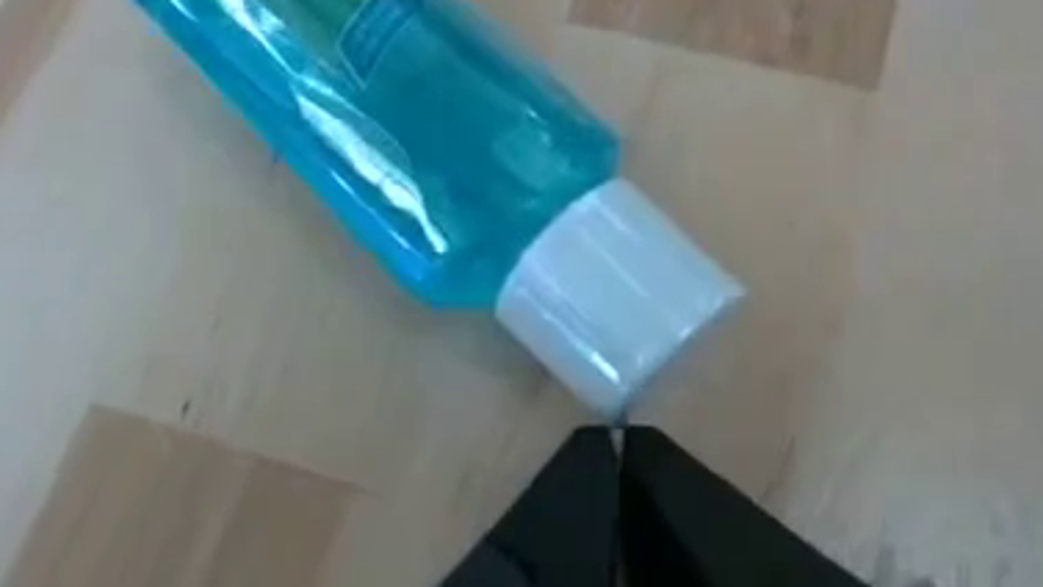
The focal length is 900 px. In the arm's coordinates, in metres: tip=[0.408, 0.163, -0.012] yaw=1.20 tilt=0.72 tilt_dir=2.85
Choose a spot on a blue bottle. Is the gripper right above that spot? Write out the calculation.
Blue bottle: pixel (372, 87)
Where the gripper would land: (617, 464)
Gap right in the picture ≈ -0.029 m
Gap up in the picture ≈ 0.040 m
Picture right, in the arm's axes = (cos(yaw), sin(yaw)) = (cos(1.20), sin(1.20)) = (0.362, 0.932)
Picture up, in the arm's axes = (-sin(yaw), cos(yaw)) = (-0.932, 0.362)
Move = gap right × picture right + gap up × picture up = -0.029 × (0.362, 0.932) + 0.040 × (-0.932, 0.362) = (-0.048, -0.013) m
New position = tip + move = (0.408, 0.163) + (-0.048, -0.013) = (0.360, 0.150) m
Length of the move = √((-0.048)² + (-0.013)²) = 0.050 m
Lined up (within 0.02 m)? 0.050 ≥ 0.02, so no
